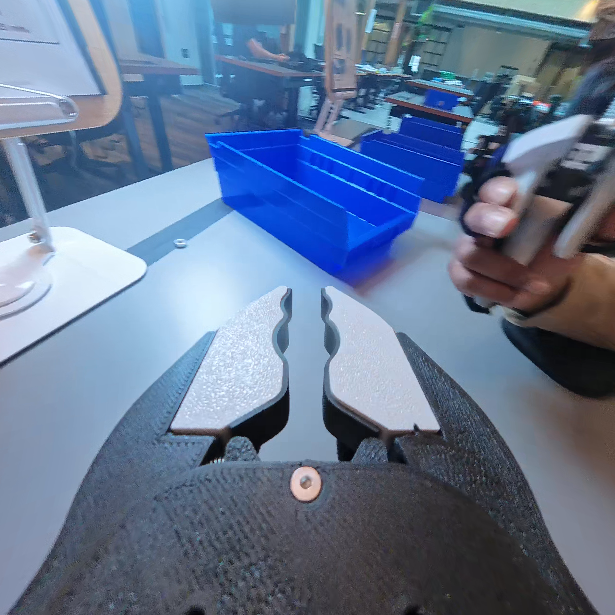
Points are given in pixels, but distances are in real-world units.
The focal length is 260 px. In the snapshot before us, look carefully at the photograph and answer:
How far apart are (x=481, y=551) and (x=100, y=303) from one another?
1.109 ft

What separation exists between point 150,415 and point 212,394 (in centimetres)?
1.5

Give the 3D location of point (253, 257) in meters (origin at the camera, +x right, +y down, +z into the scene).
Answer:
(-0.077, -0.071, 0.368)

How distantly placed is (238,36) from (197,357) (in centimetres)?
410.7

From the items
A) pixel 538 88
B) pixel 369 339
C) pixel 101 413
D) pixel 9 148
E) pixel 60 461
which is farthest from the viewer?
pixel 538 88

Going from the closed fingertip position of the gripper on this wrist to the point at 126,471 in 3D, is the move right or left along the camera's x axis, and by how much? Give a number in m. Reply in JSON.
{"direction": "left", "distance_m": 0.038}

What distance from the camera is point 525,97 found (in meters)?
4.428

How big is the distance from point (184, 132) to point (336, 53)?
10.104ft

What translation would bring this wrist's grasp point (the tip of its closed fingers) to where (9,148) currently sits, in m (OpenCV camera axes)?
(-0.256, -0.128, 0.077)

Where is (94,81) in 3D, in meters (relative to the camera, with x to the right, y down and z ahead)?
(-0.187, -0.199, 0.227)

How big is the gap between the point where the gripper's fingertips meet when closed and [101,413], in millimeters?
189

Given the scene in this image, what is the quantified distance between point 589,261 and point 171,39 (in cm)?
641.6

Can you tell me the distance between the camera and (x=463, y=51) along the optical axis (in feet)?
16.015

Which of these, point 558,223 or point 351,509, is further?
point 558,223

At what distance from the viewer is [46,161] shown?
1651mm

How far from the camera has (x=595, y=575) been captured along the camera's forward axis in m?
0.175

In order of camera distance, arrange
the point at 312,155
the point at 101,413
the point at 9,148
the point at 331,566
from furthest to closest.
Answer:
the point at 312,155, the point at 9,148, the point at 101,413, the point at 331,566

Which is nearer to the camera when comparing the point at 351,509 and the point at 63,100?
the point at 351,509

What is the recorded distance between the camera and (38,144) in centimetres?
153.5

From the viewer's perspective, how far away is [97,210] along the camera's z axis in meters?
0.391

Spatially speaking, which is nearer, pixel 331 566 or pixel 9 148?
pixel 331 566

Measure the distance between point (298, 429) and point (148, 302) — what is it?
20.8 centimetres

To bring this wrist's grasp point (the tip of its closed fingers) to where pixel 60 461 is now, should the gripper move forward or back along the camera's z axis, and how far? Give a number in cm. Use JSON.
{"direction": "forward", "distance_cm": 3.0}

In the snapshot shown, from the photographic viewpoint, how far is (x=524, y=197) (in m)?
0.151

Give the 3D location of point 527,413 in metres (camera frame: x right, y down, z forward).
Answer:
(0.218, 0.105, 0.256)

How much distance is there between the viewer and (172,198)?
452mm

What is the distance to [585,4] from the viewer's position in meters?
4.279
